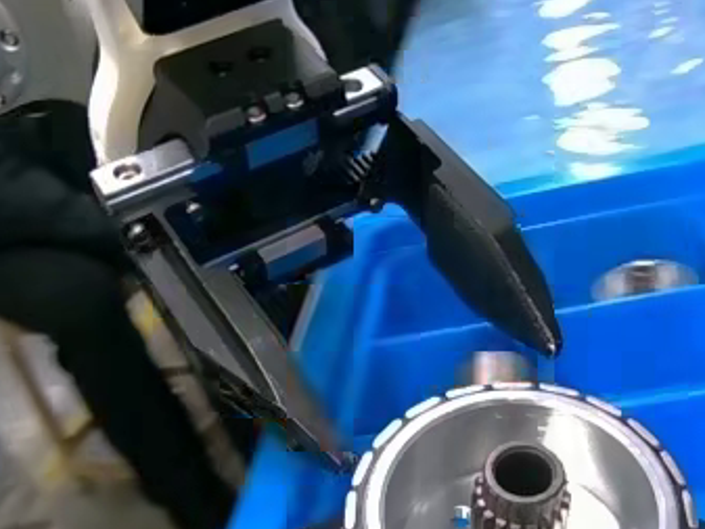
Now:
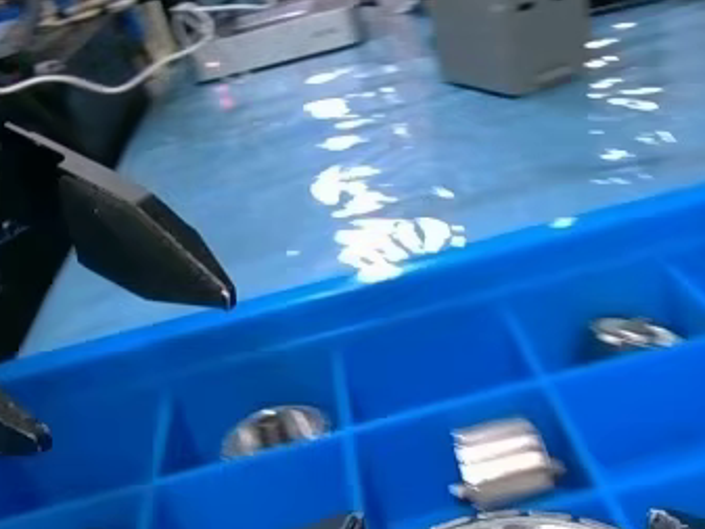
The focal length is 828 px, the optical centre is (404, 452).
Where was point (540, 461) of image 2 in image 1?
out of view
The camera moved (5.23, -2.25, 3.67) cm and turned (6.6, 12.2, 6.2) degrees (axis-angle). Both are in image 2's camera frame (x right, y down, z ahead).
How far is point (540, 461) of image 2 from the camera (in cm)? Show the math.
In image 1: out of view, so can't triangulate
Depth by eye ≈ 20.2 cm
